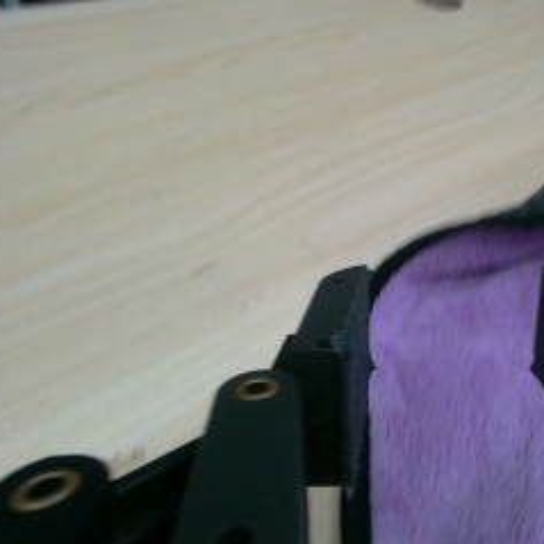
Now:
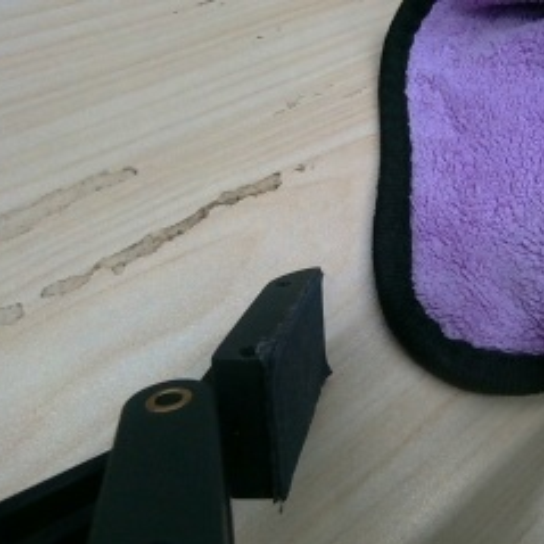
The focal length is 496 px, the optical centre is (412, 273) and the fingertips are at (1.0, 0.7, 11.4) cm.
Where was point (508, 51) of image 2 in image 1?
[444, 319]
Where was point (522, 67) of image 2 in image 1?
[455, 332]
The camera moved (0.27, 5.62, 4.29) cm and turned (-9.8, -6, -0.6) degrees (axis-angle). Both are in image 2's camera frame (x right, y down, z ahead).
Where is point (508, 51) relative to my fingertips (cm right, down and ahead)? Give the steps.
Match in image 1: (444, 319)
Lens distortion: small
Without the rotation = (444, 319) rotated by (9.8, 6, 0.6) degrees = (497, 235)
Disparity in y = 235 - 51 = 184 px
Pixels from centre = 235 - 273 = -38 px
Depth = (focal length * move down - pixels from centre * move ahead) / disparity = (496 * 5.62 - (-38) * 4.29) / 184 = (2787.52 - (-163.02)) / 184 = 2950.54 / 184 = 16.0 cm
Right of the camera = (x - centre x) * depth / focal length = (508 - 412) * 16.0 / 496 = 3.1 cm
Down from the camera = (y - centre y) * depth / focal length = (51 - 273) * 16.0 / 496 = -7.2 cm
From the fingertips = (right, down, depth) - fingertips = (3.1, -7.2, 16.0) - (1.0, 0.7, 11.4) = (2.1, -7.9, 4.6) cm
Between the fingers? no
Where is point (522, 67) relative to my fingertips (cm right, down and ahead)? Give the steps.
Match in image 1: (455, 332)
Lens distortion: small
Without the rotation = (455, 332) rotated by (9.8, 6, 0.6) degrees = (508, 248)
Disparity in y = 248 - 67 = 181 px
Pixels from centre = 248 - 273 = -25 px
Depth = (focal length * move down - pixels from centre * move ahead) / disparity = (496 * 5.62 - (-25) * 4.29) / 181 = (2787.52 - (-107.25)) / 181 = 2894.77 / 181 = 16.0 cm
Right of the camera = (x - centre x) * depth / focal length = (522 - 412) * 16.0 / 496 = 3.5 cm
Down from the camera = (y - centre y) * depth / focal length = (67 - 273) * 16.0 / 496 = -6.6 cm
From the fingertips = (right, down, depth) - fingertips = (3.5, -6.6, 16.0) - (1.0, 0.7, 11.4) = (2.5, -7.3, 4.6) cm
Between the fingers? no
